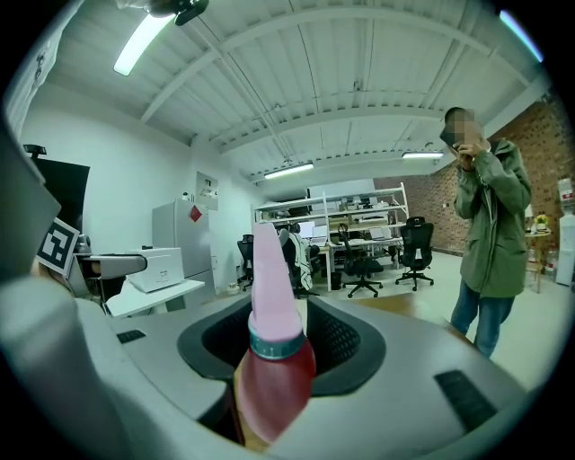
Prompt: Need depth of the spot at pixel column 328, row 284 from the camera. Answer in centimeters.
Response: 201.5 centimeters

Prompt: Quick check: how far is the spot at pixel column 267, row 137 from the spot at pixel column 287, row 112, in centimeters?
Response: 52.4 centimeters

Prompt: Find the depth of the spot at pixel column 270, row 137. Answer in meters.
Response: 1.981 meters

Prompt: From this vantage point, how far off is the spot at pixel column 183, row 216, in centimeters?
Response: 123.6 centimeters

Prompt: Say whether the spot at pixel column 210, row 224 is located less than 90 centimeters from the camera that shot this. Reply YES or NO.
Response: NO

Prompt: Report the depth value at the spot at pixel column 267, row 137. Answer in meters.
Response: 2.003 meters

